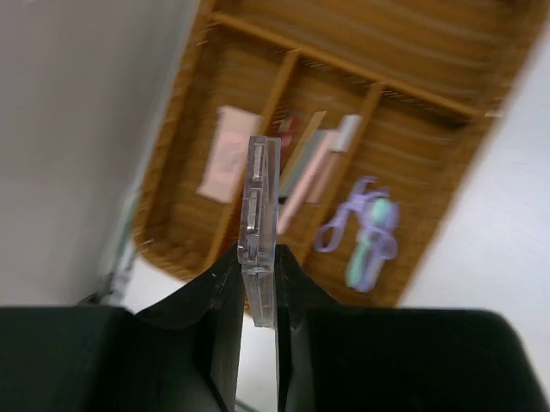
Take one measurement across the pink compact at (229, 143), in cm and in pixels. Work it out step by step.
Actual size ≈ 10.8 cm
Edges: (210, 198), (241, 109)
Apparent size = √((241 - 210)² + (198 - 109)²) = 94 px
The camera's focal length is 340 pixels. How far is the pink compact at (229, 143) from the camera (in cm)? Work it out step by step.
Distance from the camera = focal length × actual size / apparent size = 340 × 10.8 / 94 = 39.1 cm
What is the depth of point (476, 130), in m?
0.29
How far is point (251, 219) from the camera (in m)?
0.12
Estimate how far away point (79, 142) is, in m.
0.38
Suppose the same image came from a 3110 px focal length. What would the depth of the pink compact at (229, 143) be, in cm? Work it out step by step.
Distance from the camera = focal length × actual size / apparent size = 3110 × 10.8 / 94 = 357.3 cm
